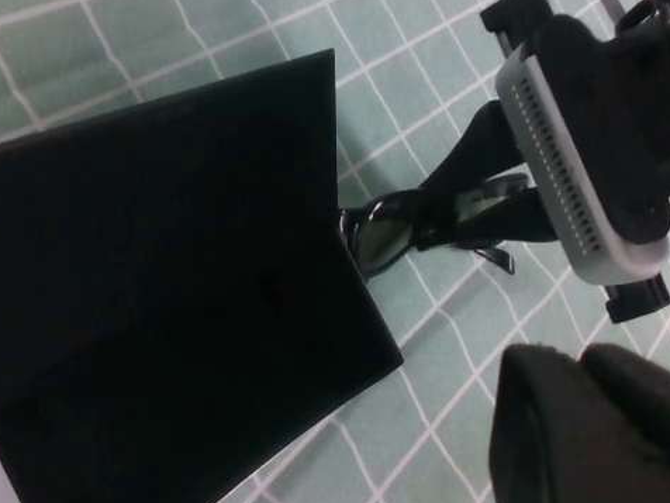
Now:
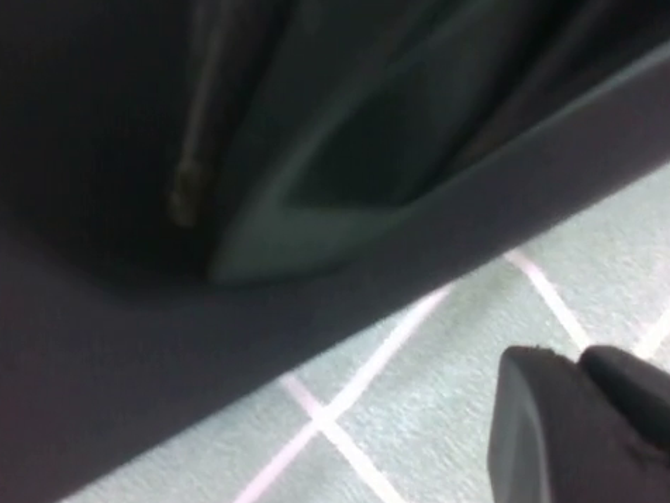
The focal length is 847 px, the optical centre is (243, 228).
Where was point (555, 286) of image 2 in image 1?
out of view
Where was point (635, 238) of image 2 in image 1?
[328, 498]
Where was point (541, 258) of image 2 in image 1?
out of view
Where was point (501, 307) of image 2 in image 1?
out of view
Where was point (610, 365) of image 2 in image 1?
on the gripper
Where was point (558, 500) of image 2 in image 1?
on the gripper
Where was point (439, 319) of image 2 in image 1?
out of view
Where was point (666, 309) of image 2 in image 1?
out of view
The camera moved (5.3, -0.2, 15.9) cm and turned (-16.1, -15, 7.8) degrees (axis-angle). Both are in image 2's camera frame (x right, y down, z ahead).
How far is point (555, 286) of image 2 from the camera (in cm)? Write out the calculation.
Match in image 1: out of view, so can't triangulate
Estimated depth ≈ 14.0 cm
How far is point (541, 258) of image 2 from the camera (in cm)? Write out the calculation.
Match in image 1: out of view, so can't triangulate
Estimated depth ≈ 14.0 cm
